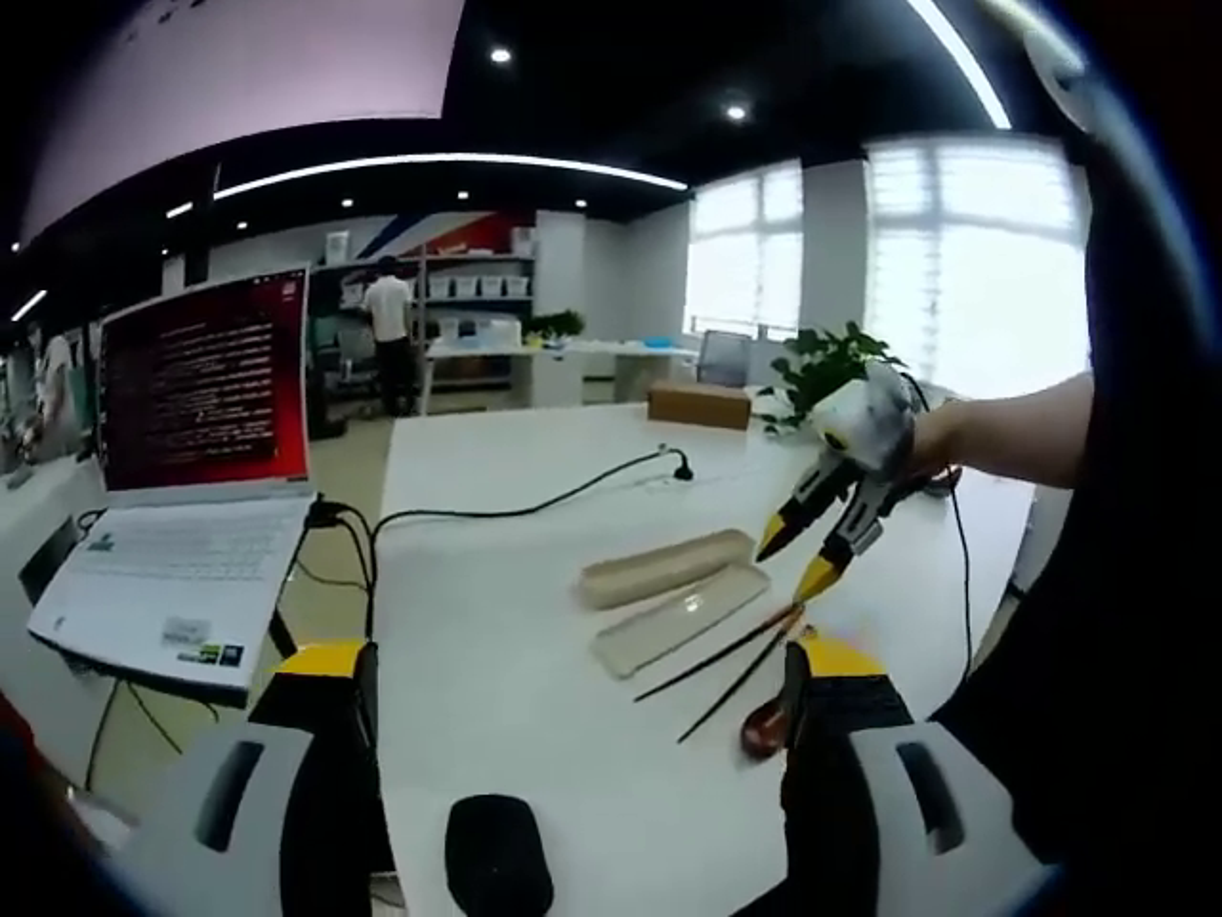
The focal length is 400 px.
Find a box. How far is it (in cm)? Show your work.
Location: (680, 402)
Endpoints: (647, 398), (748, 410)
Apparent span = sqrt((748 - 647)^2 + (410 - 398)^2) = 102 px
Actual span ≈ 29.9 cm
Distance = focal length * actual span / apparent span = 400 * 29.9 / 102 = 117.3 cm
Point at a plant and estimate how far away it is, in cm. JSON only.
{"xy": [825, 362], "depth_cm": 102.0}
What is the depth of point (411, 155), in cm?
301.9
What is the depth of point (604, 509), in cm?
63.6
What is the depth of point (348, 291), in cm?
424.6
